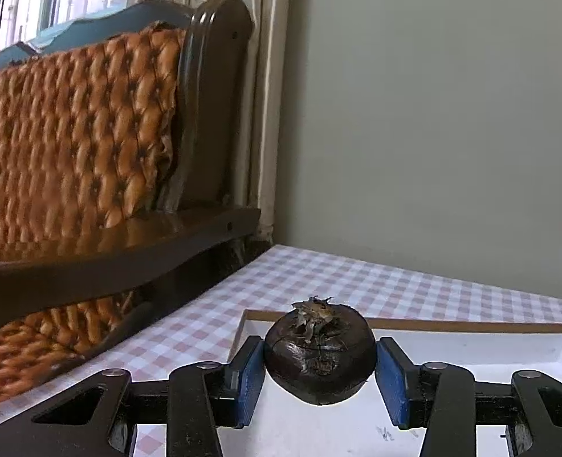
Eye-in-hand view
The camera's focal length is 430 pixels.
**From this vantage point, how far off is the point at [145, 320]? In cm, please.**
56.5 centimetres

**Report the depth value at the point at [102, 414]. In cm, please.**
7.5 centimetres

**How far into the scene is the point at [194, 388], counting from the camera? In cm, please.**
9.0 centimetres

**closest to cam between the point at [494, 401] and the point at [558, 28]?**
The point at [494, 401]

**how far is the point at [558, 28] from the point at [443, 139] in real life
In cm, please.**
26.4 centimetres

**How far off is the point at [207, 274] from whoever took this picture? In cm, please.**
61.0 centimetres

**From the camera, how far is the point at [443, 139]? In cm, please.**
61.0 centimetres

